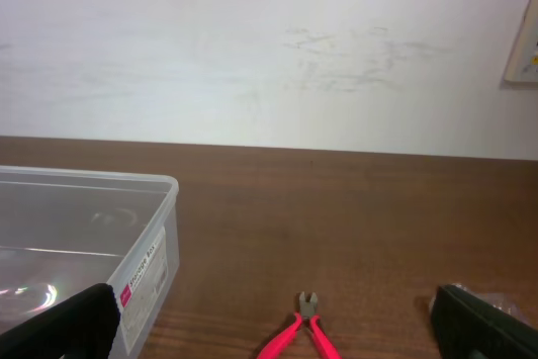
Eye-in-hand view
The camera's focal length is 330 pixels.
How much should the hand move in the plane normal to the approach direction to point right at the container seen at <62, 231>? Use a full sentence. To center the container seen at <62, 231> on the tool axis, the gripper moves 23 cm to the left and 12 cm down.
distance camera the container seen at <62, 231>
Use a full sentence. The container seen at <62, 231> lies at roughly 34 cm from the camera.
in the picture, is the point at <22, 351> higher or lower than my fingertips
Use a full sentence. In the picture, the point at <22, 351> appears lower than the fingertips.
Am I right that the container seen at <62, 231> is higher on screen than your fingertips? Yes.
